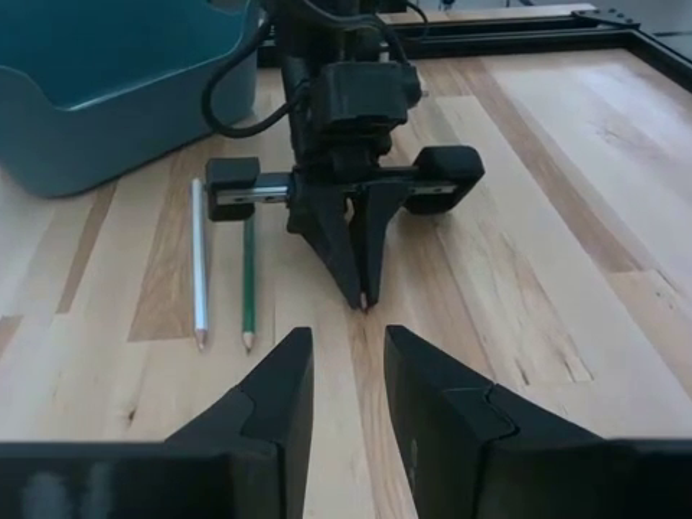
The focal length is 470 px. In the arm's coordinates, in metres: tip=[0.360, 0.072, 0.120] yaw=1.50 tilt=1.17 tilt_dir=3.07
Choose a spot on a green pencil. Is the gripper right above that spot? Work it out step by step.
Green pencil: pixel (248, 281)
Going straight down, the gripper lands: below the picture
Error right in the picture ≈ -0.049 m
Error up in the picture ≈ 0.151 m
Picture right, in the arm's axes = (cos(yaw), sin(yaw)) = (cos(1.50), sin(1.50)) = (0.071, 0.997)
Picture up, in the arm's axes = (-sin(yaw), cos(yaw)) = (-0.997, 0.071)
Move = error right · picture right + error up · picture up = -0.049 · (0.071, 0.997) + 0.151 · (-0.997, 0.071) = (-0.154, -0.038) m
Target = tip + move = (0.360, 0.072) + (-0.154, -0.038) = (0.206, 0.034) m
Distance to move = √((-0.154)² + (-0.038)²) = 0.159 m
Lined up (within 0.02 m)? 0.159 ≥ 0.02, so no
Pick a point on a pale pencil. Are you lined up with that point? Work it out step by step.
Pale pencil: pixel (198, 260)
Going straight down, the gripper lands: below the picture
Error right in the picture ≈ -0.086 m
Error up in the picture ≈ 0.172 m
Picture right, in the arm's axes = (cos(yaw), sin(yaw)) = (cos(1.50), sin(1.50)) = (0.071, 0.997)
Picture up, in the arm's axes = (-sin(yaw), cos(yaw)) = (-0.997, 0.071)
Move = error right · picture right + error up · picture up = -0.086 · (0.071, 0.997) + 0.172 · (-0.997, 0.071) = (-0.178, -0.074) m
Target = tip + move = (0.360, 0.072) + (-0.178, -0.074) = (0.182, -0.002) m
Distance to move = √((-0.178)² + (-0.074)²) = 0.193 m
Lined up (within 0.02 m)? 0.193 ≥ 0.02, so no
